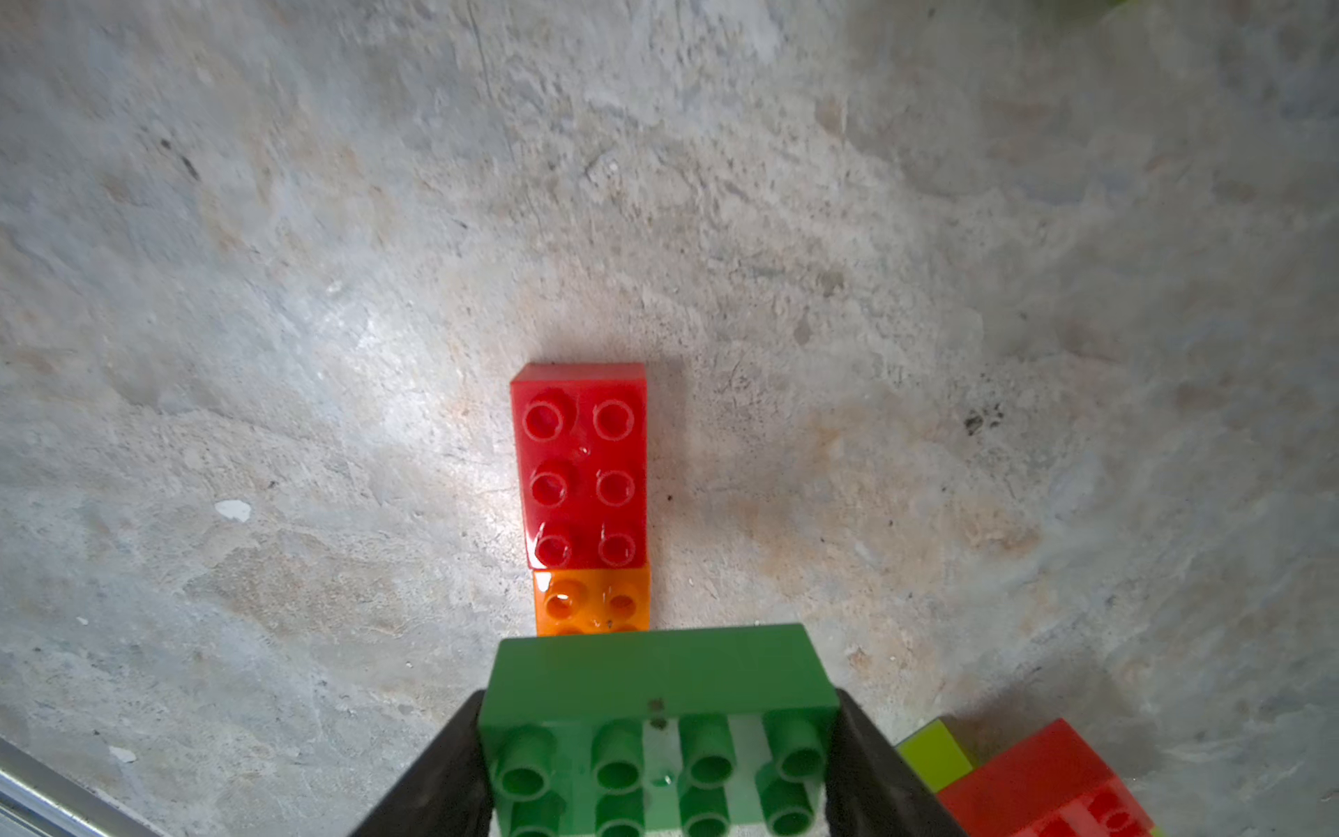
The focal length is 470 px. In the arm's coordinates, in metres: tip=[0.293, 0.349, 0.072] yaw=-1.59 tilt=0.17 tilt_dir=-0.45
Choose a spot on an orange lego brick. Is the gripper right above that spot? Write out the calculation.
Orange lego brick: at (583, 600)
Going straight down, the gripper lands at: (653, 709)
Gap right in the image ~ -0.016 m
Gap up in the image ~ 0.003 m
Image right, in the arm's axes = (cos(yaw), sin(yaw)) = (cos(-1.59), sin(-1.59)) = (-0.019, -1.000)
Image up, in the arm's axes = (-sin(yaw), cos(yaw)) = (1.000, -0.019)
Move = gap right * image right + gap up * image up = -0.016 * (-0.019, -1.000) + 0.003 * (1.000, -0.019) = (0.003, 0.016) m
Goal = tip + move = (0.293, 0.349) + (0.003, 0.016) = (0.296, 0.365) m
Length of the move = sqrt(0.003**2 + 0.016**2) = 0.016 m
Lined up (within 0.02 m)? 0.016 < 0.02, so yes
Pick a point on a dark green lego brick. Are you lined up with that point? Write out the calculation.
Dark green lego brick: at (602, 707)
Going straight down, the gripper lands at: (653, 709)
Gap right in the image ~ -0.009 m
Gap up in the image ~ 0.012 m
Image right, in the arm's axes = (cos(yaw), sin(yaw)) = (cos(-1.59), sin(-1.59)) = (-0.019, -1.000)
Image up, in the arm's axes = (-sin(yaw), cos(yaw)) = (1.000, -0.019)
Move = gap right * image right + gap up * image up = -0.009 * (-0.019, -1.000) + 0.012 * (1.000, -0.019) = (0.012, 0.009) m
Goal = tip + move = (0.293, 0.349) + (0.012, 0.009) = (0.305, 0.358) m
Length of the move = sqrt(0.012**2 + 0.009**2) = 0.015 m
Lined up (within 0.02 m)? 0.015 < 0.02, so yes
